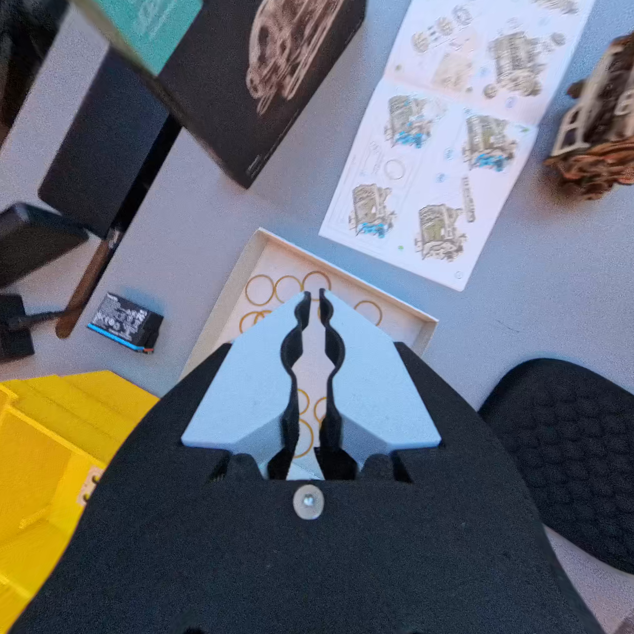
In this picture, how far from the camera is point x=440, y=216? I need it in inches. 9.4 in
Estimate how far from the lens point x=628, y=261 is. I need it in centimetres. 22.2 cm
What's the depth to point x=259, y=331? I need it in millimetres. 102 mm
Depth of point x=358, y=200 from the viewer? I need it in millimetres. 247 mm
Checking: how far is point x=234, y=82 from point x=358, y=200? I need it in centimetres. 12.6 cm
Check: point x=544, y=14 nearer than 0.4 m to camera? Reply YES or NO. YES
